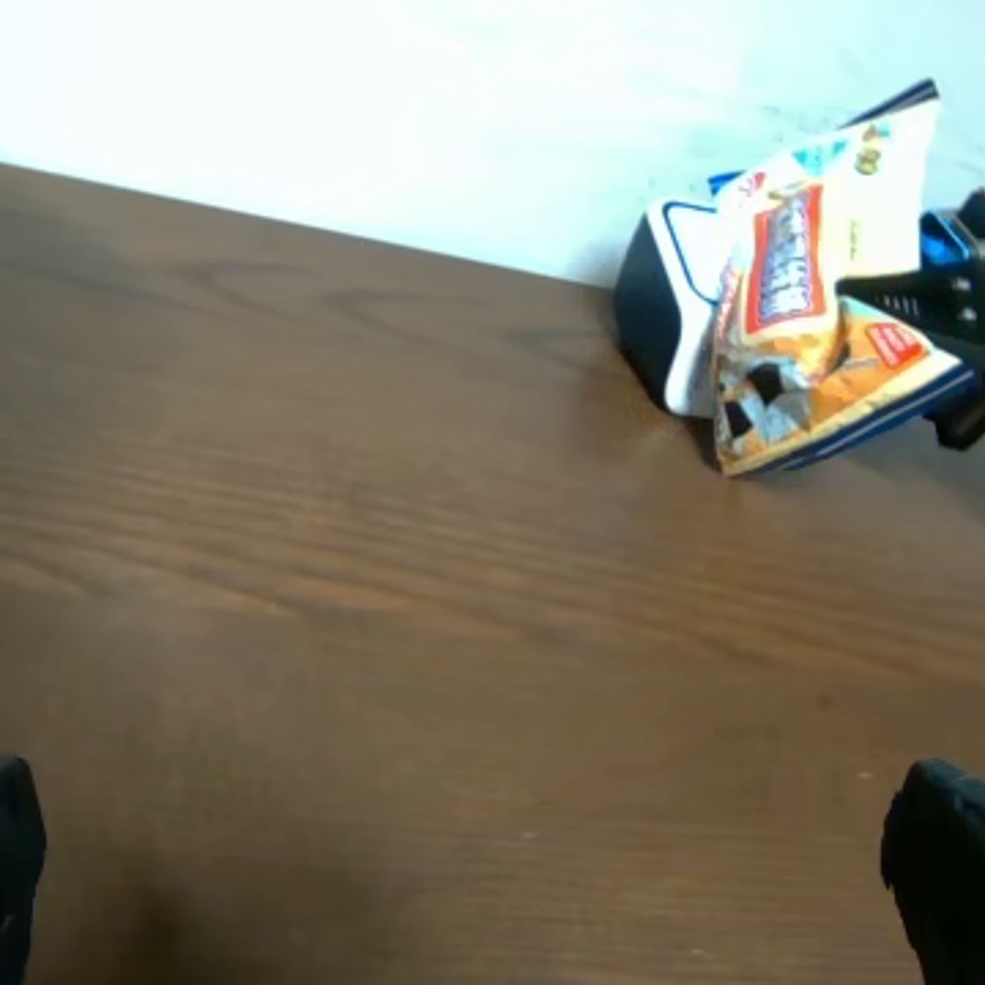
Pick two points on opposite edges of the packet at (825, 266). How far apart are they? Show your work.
Real size ≈ 16.3 cm
Edges: (811, 139), (845, 444)
Size in pixels = √((845 - 811)² + (444 - 139)²) = 307 px
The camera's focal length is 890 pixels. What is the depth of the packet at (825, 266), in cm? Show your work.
Depth = focal length × real size / size in pixels = 890 × 16.3 / 307 = 47.3 cm
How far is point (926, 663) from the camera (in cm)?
39.8
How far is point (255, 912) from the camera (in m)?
0.235
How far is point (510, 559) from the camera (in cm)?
37.5
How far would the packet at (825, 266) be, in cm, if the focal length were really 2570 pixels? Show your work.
Depth = focal length × real size / size in pixels = 2570 × 16.3 / 307 = 136.5 cm
